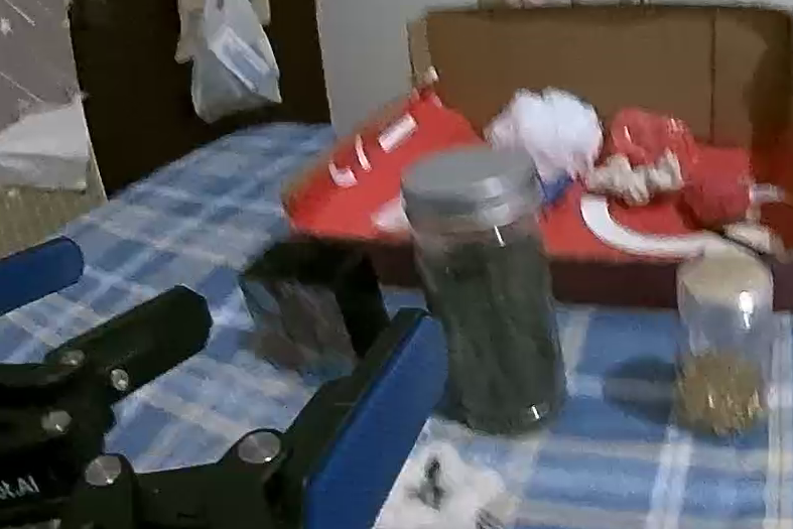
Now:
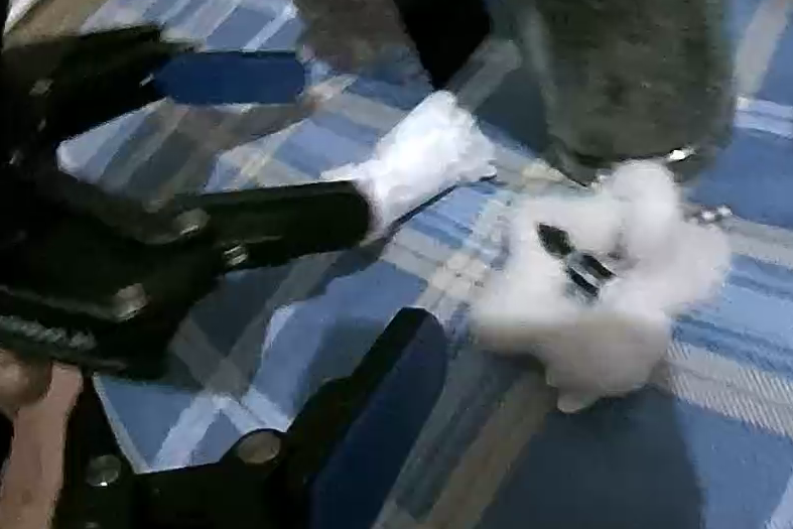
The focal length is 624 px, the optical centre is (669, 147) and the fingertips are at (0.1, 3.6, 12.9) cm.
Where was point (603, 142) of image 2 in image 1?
[496, 410]
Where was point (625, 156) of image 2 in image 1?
[511, 415]
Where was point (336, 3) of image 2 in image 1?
[294, 323]
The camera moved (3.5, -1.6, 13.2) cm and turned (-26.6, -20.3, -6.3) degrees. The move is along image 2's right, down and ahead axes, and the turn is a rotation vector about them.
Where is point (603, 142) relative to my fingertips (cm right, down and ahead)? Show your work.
Match in image 1: (496, 410)
Lens distortion: too large to triangulate
Depth ≈ 16.0 cm
Right of the camera = (x − centre x) × depth ÷ focal length = (603 − 669) × 16.0 ÷ 624 = -1.7 cm
Down from the camera = (y − centre y) × depth ÷ focal length = (142 − 147) × 16.0 ÷ 624 = -0.1 cm
Offset = (right, down, depth) − fingertips = (-1.7, -0.1, 16.0) − (0.1, 3.6, 12.9) = (-1.8, -3.7, 3.1) cm
Between the fingers? no
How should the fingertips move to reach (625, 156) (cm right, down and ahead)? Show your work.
Match in image 1: (511, 415)
Lens distortion: too large to triangulate
Depth ≈ 16.3 cm
Right of the camera = (x − centre x) × depth ÷ focal length = (625 − 669) × 16.3 ÷ 624 = -1.1 cm
Down from the camera = (y − centre y) × depth ÷ focal length = (156 − 147) × 16.3 ÷ 624 = 0.2 cm
Offset = (right, down, depth) − fingertips = (-1.1, 0.2, 16.3) − (0.1, 3.6, 12.9) = (-1.2, -3.4, 3.4) cm
Between the fingers? no
